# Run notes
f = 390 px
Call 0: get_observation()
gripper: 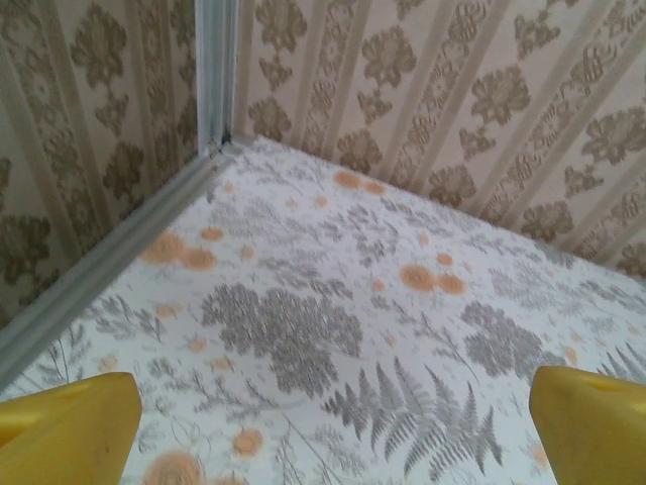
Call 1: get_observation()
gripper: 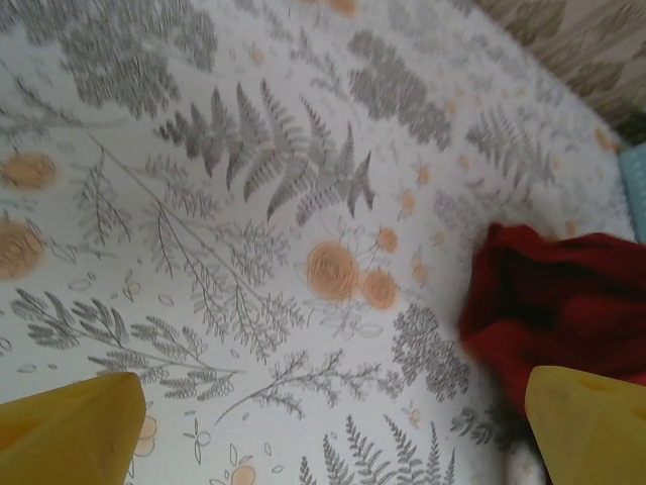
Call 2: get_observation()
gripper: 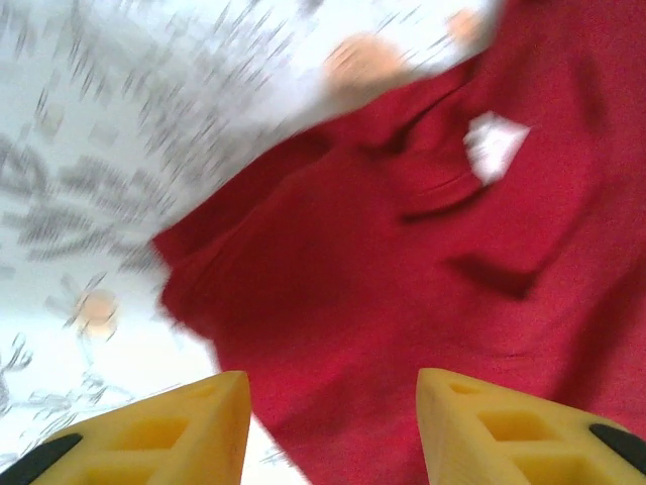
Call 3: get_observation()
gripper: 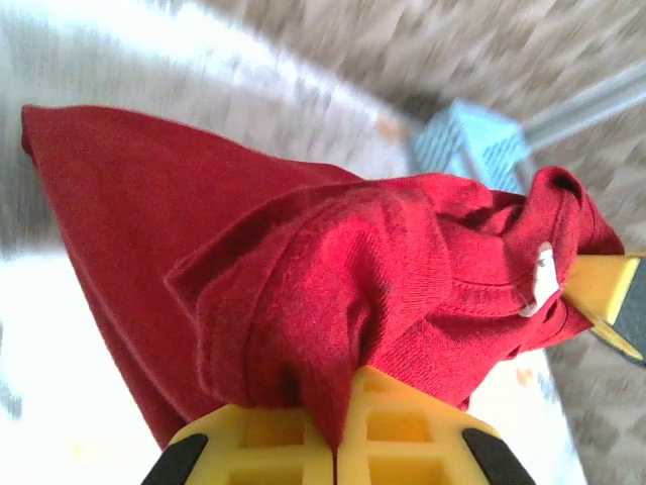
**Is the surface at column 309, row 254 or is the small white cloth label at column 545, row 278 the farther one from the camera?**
small white cloth label at column 545, row 278

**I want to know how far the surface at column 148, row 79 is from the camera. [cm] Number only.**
28.7

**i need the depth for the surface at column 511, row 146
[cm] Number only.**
71.2

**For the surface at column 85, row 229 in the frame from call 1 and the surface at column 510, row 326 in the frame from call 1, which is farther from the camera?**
surface at column 510, row 326 in the frame from call 1

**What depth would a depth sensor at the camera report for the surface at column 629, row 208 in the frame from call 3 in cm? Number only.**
65.0

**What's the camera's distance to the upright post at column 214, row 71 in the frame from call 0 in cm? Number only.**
52.7

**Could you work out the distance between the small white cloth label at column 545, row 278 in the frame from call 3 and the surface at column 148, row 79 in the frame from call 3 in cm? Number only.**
28.8

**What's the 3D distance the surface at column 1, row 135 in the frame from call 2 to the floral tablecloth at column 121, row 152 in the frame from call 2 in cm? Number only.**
3.7

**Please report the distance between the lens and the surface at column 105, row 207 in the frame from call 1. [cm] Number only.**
20.0

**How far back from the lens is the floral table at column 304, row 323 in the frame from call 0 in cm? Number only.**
37.8

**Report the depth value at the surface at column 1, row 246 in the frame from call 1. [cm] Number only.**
17.4

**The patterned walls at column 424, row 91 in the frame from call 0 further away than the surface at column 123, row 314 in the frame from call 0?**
Yes.

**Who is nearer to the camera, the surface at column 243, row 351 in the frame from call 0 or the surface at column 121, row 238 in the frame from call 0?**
surface at column 243, row 351 in the frame from call 0

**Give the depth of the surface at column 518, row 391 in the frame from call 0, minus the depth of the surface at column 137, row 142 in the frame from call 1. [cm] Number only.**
15.7

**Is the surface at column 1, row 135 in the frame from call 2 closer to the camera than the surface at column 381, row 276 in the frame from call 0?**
Yes.

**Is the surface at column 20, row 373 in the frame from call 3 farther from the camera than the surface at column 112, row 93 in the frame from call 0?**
No.

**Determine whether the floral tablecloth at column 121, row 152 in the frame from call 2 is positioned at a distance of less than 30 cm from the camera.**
Yes.

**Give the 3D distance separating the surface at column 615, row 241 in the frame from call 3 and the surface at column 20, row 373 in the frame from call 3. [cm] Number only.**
30.7

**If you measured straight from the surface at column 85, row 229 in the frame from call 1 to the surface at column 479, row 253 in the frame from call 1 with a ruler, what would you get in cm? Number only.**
29.9

